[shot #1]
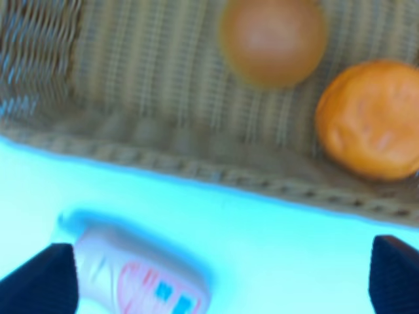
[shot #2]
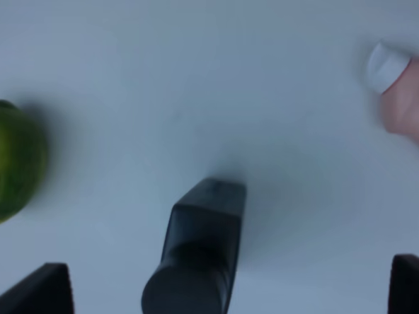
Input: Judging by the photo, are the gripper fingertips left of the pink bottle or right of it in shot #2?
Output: left
